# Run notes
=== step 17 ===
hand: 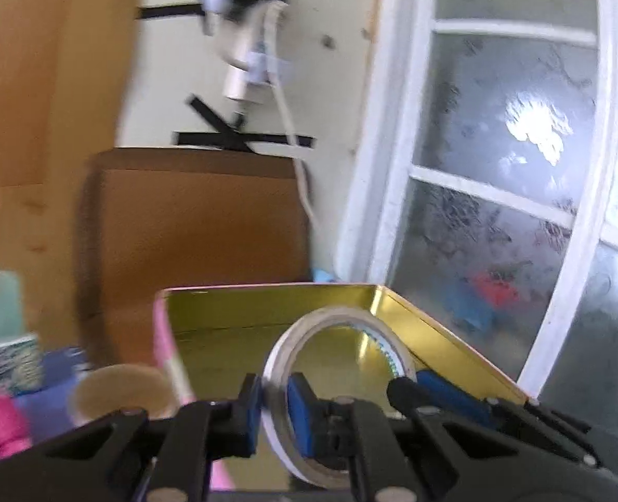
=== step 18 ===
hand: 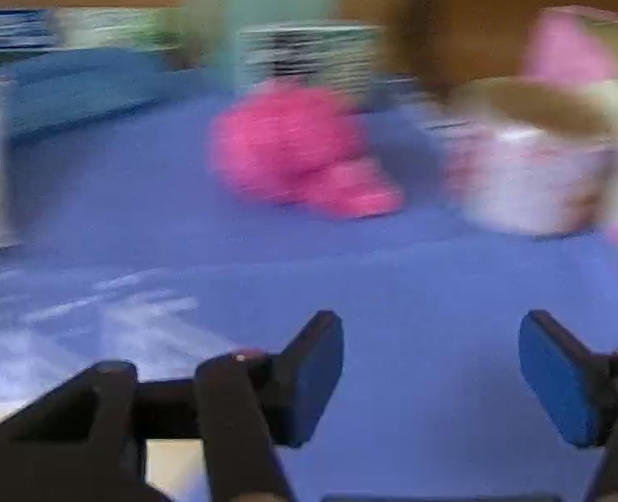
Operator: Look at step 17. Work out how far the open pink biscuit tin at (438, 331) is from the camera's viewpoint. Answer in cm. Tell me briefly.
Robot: I'd say 43.1 centimeters.
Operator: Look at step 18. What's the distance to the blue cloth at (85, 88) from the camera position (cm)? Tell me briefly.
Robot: I'd estimate 34.8 centimeters.
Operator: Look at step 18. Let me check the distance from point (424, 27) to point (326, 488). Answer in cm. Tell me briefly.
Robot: That's roughly 39.9 centimeters.
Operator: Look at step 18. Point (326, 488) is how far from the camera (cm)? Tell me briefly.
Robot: 18.2 centimeters from the camera.
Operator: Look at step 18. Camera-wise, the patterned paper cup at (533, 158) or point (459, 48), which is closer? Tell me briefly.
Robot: The patterned paper cup at (533, 158), I think.
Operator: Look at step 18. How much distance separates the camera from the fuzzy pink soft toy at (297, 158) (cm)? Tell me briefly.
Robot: Roughly 27.6 centimeters from the viewpoint.
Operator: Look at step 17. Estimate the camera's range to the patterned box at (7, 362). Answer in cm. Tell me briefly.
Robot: 26.6 centimeters or so.
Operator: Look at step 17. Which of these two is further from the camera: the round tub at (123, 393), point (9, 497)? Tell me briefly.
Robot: The round tub at (123, 393).
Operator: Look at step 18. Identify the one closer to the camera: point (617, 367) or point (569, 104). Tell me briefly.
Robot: That's point (617, 367).
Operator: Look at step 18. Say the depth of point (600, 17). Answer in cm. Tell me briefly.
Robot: Estimated at 40.3 centimeters.
